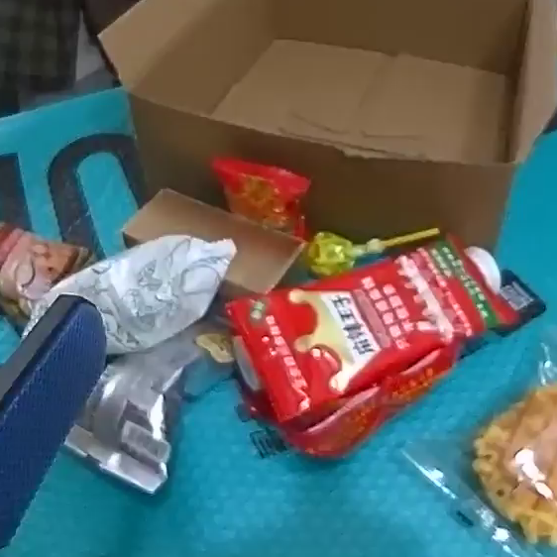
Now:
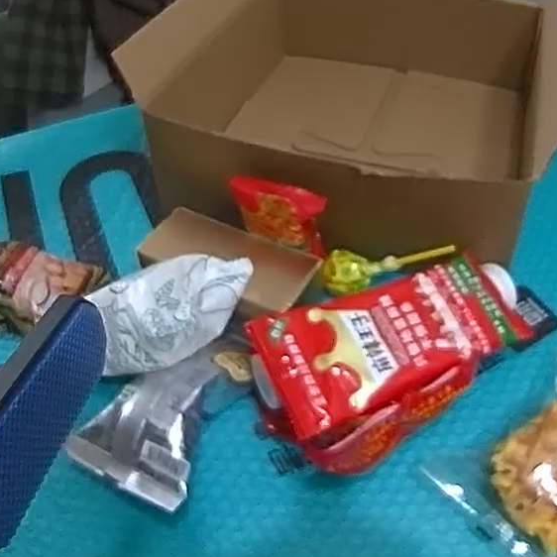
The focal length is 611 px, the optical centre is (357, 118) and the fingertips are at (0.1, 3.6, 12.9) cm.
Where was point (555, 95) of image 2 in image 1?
[542, 79]
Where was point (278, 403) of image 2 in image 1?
[260, 385]
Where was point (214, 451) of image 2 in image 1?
[195, 432]
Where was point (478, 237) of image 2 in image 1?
[462, 220]
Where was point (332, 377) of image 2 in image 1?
[313, 358]
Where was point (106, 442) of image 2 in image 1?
[88, 422]
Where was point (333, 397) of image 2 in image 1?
[314, 379]
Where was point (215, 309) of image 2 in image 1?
[197, 290]
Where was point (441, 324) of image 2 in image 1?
[423, 307]
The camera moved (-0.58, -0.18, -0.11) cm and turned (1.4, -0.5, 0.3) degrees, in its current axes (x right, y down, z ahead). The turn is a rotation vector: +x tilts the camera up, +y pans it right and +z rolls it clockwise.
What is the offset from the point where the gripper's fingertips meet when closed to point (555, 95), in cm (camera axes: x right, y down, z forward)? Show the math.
Match in image 1: (542, 79)
Lens distortion: small
With the camera's turn undone = (542, 79) rotated by (-1.4, 0.5, -0.3) degrees = (547, 93)
Disparity in x = 547 - 555 = -8 px, too small to triangulate
Depth ≈ 33.3 cm
Right of the camera ≈ 11.2 cm
Down from the camera ≈ -1.3 cm
From the fingertips = (right, down, depth) - fingertips = (11.2, -1.3, 33.3) - (0.1, 3.6, 12.9) = (11.1, -4.9, 20.4) cm
Is that point where the fingertips would close? no
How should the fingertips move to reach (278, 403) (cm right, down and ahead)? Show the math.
Match in image 1: (260, 385)
Lens distortion: too large to triangulate
Depth ≈ 25.5 cm
Right of the camera ≈ -3.6 cm
Down from the camera ≈ 13.0 cm
From the fingertips = (right, down, depth) - fingertips = (-3.6, 13.0, 25.5) - (0.1, 3.6, 12.9) = (-3.7, 9.4, 12.6) cm
Is that point where the fingertips would close? no
